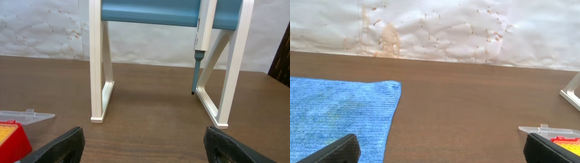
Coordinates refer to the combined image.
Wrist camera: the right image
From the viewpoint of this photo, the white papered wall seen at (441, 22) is 55.6 centimetres away.
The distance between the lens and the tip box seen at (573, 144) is 25.1 centimetres.
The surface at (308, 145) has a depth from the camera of 27.2 centimetres.
